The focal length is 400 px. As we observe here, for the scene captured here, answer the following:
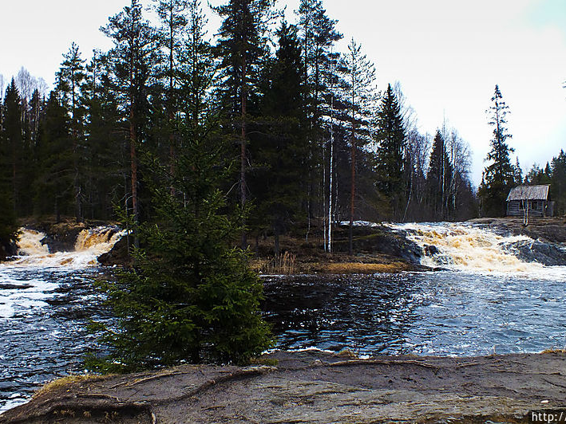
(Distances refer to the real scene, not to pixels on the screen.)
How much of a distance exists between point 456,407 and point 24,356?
8.88 m

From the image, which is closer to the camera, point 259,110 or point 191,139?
point 191,139

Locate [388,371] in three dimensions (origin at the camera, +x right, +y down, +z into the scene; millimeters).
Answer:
(1546, 2341, 5807)

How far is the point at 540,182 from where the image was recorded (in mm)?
70135

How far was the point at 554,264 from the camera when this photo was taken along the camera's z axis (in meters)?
27.9

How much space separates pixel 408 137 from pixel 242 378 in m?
56.5

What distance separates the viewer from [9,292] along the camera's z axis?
16842 mm

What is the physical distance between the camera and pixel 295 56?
27.7 metres

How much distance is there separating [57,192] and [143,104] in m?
21.4

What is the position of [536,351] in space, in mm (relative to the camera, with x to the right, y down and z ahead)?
(5714, 3161, 8787)

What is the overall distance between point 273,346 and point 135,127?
20247 mm

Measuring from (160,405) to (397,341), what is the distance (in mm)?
7171

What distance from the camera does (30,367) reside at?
8202 mm

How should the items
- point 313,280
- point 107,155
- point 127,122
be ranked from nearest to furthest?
1. point 313,280
2. point 127,122
3. point 107,155

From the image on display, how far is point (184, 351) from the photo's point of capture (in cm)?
644

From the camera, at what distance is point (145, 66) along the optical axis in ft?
77.6

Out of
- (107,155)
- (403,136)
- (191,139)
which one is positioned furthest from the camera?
(403,136)

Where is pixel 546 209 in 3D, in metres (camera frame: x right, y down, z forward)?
(33.30, -0.36, 49.13)

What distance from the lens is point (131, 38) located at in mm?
23589

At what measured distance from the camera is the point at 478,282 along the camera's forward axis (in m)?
20.4

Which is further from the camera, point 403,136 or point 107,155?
point 403,136

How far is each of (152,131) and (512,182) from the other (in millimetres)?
45654

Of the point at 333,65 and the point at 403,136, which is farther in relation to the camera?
the point at 403,136
